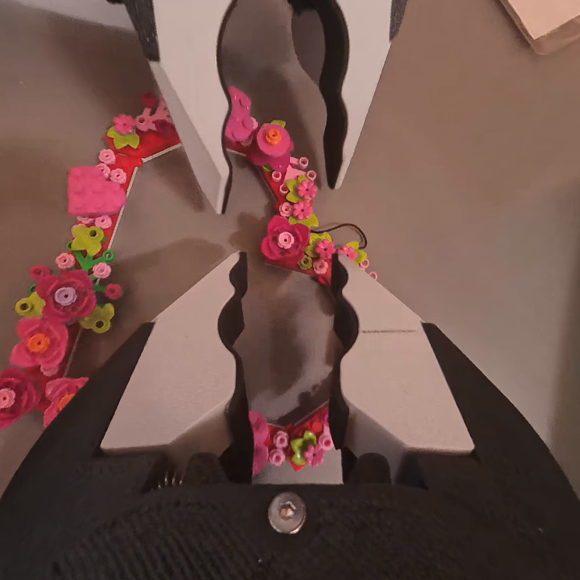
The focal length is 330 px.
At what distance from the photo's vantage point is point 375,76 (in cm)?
13.2

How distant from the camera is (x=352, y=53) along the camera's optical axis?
0.12m

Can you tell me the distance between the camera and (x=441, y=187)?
191 millimetres

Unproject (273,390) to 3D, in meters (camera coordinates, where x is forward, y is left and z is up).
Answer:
(0.171, 0.009, -0.051)

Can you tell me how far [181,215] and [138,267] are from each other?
0.116 feet

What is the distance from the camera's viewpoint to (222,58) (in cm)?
18.4

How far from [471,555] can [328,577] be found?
20 millimetres

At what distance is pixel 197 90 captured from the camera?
110 mm

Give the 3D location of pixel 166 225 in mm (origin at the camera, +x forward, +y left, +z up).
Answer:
(173, 66, 35)

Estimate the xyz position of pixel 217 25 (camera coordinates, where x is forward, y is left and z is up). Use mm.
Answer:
(101, 23, 83)

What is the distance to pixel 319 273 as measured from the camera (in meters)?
0.17

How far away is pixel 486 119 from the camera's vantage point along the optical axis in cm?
19.8

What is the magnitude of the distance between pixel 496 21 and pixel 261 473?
30.2 centimetres

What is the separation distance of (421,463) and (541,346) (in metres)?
0.17

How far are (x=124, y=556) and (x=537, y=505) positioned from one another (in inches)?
2.54

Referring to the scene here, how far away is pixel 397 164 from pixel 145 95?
0.14 metres

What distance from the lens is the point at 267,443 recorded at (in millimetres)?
162

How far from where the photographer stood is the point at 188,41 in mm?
101
